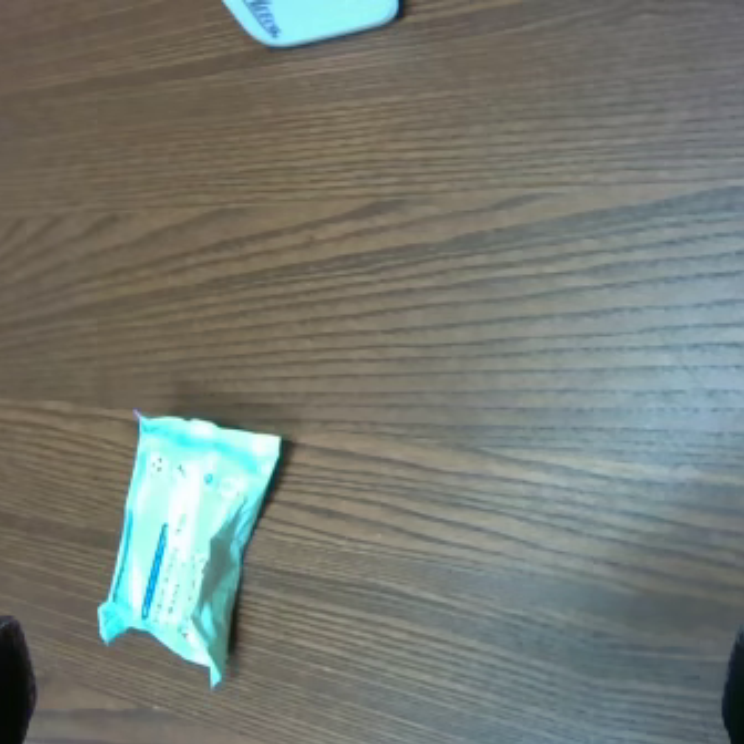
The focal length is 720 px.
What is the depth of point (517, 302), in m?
0.33
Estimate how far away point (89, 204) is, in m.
0.45
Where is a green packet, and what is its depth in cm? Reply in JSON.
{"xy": [207, 463], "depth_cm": 36.9}
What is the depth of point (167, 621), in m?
0.36
